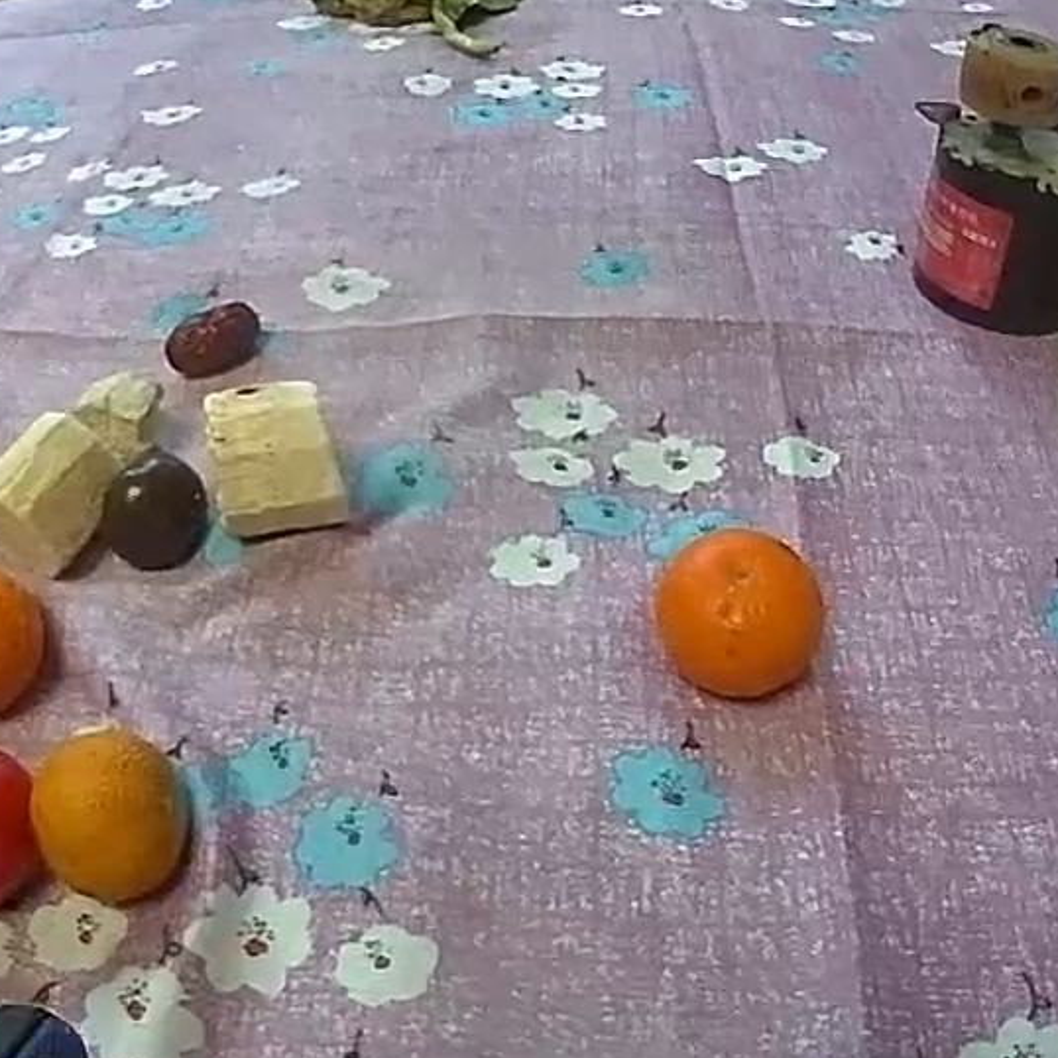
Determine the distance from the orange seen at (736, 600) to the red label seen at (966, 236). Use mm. 177 mm or so.
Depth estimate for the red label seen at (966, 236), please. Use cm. The depth is 34.1 cm.
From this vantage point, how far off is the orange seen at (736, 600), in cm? It's about 24.2 cm away.
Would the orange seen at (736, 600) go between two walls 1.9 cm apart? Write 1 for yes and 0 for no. 0
